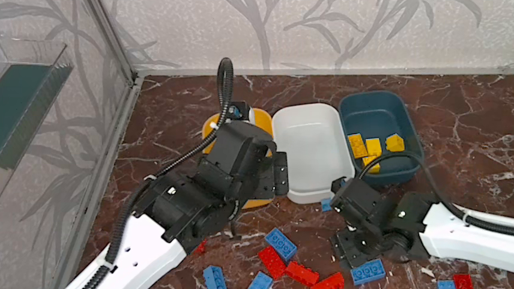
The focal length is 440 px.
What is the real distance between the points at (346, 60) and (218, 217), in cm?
80.2
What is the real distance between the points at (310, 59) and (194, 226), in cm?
80.6
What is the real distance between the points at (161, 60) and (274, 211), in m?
0.57
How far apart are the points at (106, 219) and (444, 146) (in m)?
0.79
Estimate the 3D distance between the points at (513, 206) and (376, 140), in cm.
33.4
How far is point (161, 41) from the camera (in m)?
1.19
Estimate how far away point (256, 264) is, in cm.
89.3
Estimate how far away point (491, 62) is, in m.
1.27
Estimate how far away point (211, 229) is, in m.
0.49
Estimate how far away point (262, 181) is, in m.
0.66
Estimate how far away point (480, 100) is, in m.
1.18
